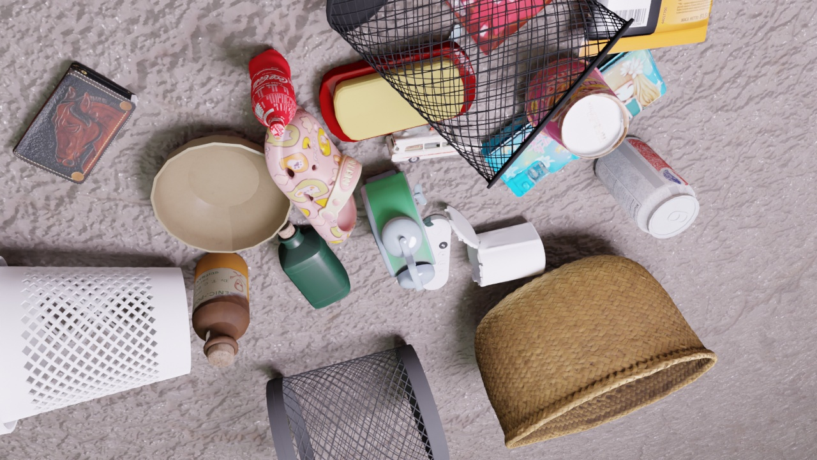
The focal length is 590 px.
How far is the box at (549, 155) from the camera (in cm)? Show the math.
Edge pixels: (501, 180), (654, 63)
True span: about 24.0 cm
Span in the image = sqrt((654 - 501)^2 + (180 - 63)^2) = 193 px
Distance = focal length * true span / span in the image = 590 * 24.0 / 193 = 73.4 cm
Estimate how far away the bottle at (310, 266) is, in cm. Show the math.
Edge pixels: (293, 225), (348, 293)
True span: about 11.4 cm
Span in the image = sqrt((348 - 293)^2 + (293 - 225)^2) = 87 px
Distance = focal length * true span / span in the image = 590 * 11.4 / 87 = 77.3 cm
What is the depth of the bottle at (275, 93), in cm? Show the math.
Edge pixels: (263, 51), (279, 138)
True span: about 8.6 cm
Span in the image = sqrt((279 - 263)^2 + (138 - 51)^2) = 88 px
Distance = focal length * true span / span in the image = 590 * 8.6 / 88 = 57.7 cm
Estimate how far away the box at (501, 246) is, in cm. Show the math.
Edge pixels: (446, 207), (543, 271)
True span: about 16.1 cm
Span in the image = sqrt((543 - 446)^2 + (271 - 207)^2) = 116 px
Distance = focal length * true span / span in the image = 590 * 16.1 / 116 = 81.9 cm
